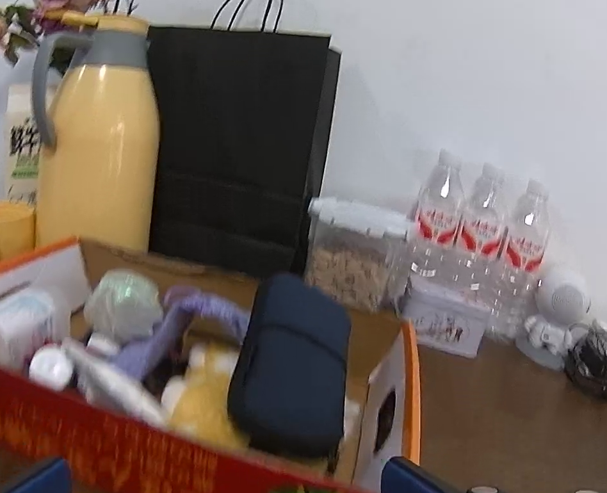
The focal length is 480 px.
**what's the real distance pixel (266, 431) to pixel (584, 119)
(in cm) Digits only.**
62

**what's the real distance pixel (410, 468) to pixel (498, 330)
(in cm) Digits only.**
57

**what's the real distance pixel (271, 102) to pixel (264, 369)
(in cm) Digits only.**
39

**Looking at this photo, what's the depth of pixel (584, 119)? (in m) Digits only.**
0.58

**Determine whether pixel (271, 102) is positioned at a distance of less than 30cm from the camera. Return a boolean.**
False

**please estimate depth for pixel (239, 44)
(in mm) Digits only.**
559

